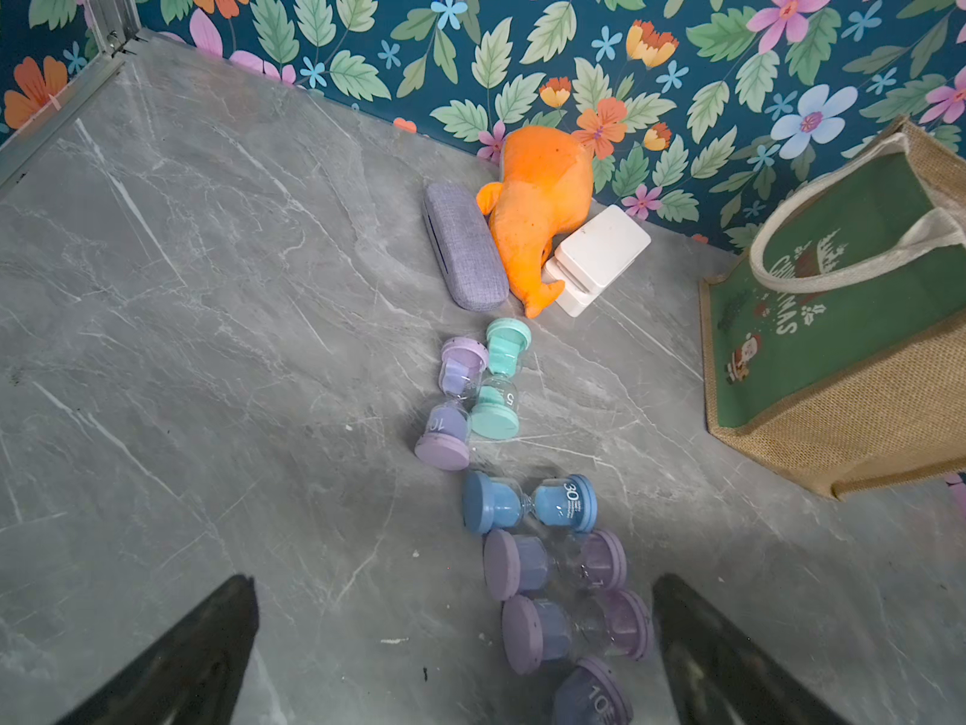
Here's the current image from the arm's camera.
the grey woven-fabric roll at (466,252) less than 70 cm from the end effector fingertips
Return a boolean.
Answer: True
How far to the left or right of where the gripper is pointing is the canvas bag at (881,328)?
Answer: 341 mm to the right.
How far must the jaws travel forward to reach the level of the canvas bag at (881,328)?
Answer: ~242 mm.
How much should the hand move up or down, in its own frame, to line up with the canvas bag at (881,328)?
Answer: 36 mm down.
